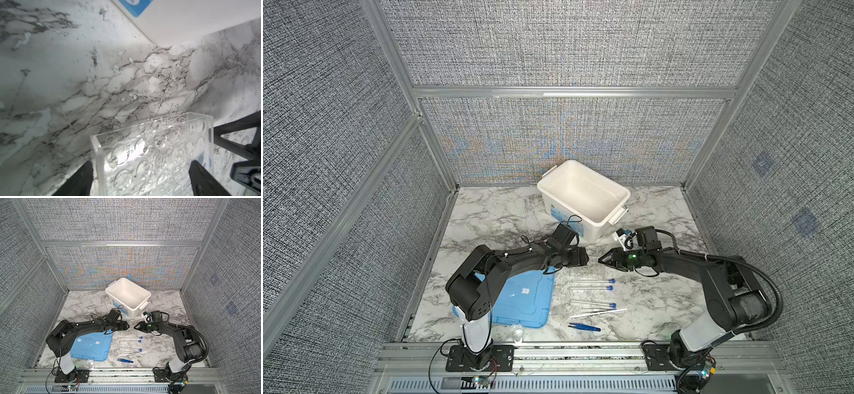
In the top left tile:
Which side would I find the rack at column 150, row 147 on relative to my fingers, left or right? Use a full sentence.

The rack at column 150, row 147 is positioned to the gripper's right.

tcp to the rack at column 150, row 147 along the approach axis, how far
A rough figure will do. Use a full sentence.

Along where the gripper points, the separation between its tips and the rack at column 150, row 147 is 0.04 m.

